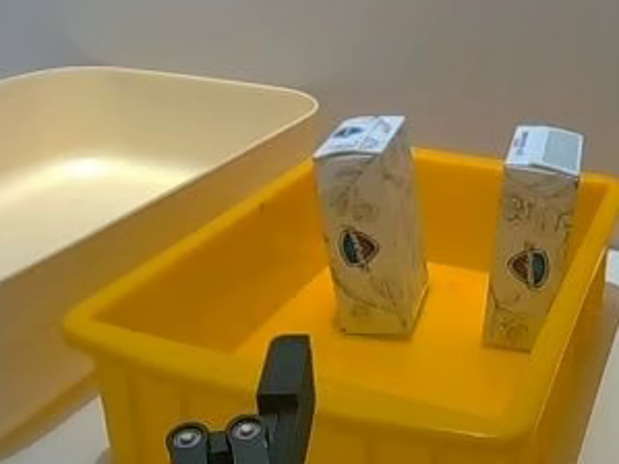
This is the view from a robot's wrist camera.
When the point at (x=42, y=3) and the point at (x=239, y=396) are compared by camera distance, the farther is the point at (x=42, y=3).
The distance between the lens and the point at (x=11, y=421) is 36 centimeters.
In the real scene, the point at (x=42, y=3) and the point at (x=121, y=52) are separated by 8 centimeters, point to point.
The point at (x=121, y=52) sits 65 centimeters from the camera.
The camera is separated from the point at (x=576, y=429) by 35 centimeters.
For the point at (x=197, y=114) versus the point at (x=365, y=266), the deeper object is the point at (x=197, y=114).
